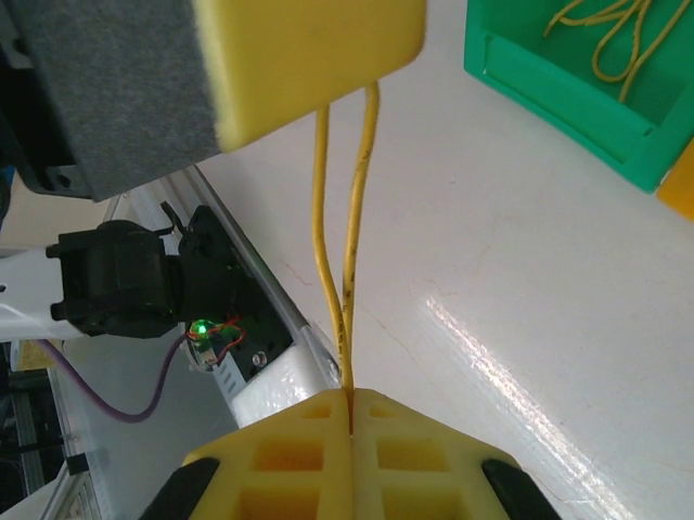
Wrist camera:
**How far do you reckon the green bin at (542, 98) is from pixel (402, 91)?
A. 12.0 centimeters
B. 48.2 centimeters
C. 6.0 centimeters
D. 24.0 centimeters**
A

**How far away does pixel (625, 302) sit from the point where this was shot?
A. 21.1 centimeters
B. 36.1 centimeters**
A

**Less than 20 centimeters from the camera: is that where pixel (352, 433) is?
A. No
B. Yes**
B

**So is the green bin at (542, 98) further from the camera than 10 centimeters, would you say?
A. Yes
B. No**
A

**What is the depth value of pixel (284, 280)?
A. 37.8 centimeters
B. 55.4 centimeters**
A

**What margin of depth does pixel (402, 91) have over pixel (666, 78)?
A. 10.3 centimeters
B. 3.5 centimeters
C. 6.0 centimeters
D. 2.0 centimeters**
A

